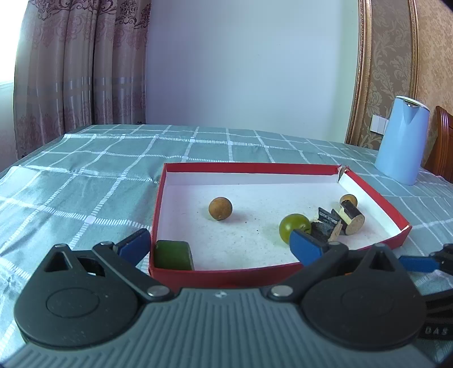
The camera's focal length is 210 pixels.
Q1. In this frame rotated by 180 degrees, is the green tomato near [292, 222] to the right or left of the brown round fruit near [220, 209]?
A1. Left

Q2. At a constant speed, which of the dark green block near [173, 254] or the brown round fruit near [220, 209] would the camera reach later if heading straight for it?
A2. The brown round fruit

Q3. Keeping the brown round fruit near [220, 209] visible while masking the green tomato near [292, 222], from which side of the image should a card slide in: right or left?
A3. Right

Q4. Subtracting the camera distance of the dark green block near [173, 254] from that of the brown round fruit near [220, 209], is the result negative or positive?
A4. Positive

